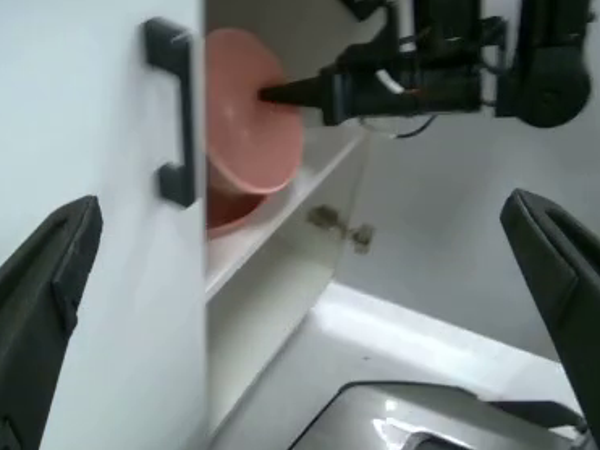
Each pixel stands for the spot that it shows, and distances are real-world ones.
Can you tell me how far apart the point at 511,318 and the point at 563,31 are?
49.6 centimetres

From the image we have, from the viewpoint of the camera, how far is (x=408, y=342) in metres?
0.943

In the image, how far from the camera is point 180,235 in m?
0.343

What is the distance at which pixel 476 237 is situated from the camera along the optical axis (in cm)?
74.0

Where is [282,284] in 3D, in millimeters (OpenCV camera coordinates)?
(-29, 93, 834)

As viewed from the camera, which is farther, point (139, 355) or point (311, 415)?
point (311, 415)

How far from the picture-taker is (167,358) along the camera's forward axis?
0.394m

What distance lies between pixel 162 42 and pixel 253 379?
1.819 ft

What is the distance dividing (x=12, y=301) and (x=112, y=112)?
0.544ft

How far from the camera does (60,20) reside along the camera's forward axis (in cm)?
19.6

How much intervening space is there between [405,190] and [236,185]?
13.59 inches

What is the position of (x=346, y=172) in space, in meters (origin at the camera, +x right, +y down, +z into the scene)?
(0.064, -0.073, 0.752)

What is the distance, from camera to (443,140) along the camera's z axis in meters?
0.670

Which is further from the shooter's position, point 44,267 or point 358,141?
point 358,141

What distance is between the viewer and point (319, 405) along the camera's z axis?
2.693 ft

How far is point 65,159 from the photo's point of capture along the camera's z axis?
22.5cm

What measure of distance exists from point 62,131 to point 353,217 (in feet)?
1.974

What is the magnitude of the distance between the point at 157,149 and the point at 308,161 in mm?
342

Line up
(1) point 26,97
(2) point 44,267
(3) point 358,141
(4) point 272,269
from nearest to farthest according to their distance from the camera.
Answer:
(2) point 44,267 < (1) point 26,97 < (3) point 358,141 < (4) point 272,269

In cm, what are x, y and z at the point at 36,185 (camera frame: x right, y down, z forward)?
(-11.0, -1.7, 21.5)

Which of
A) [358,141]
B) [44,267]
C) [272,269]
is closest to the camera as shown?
[44,267]

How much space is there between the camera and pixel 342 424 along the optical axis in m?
0.803
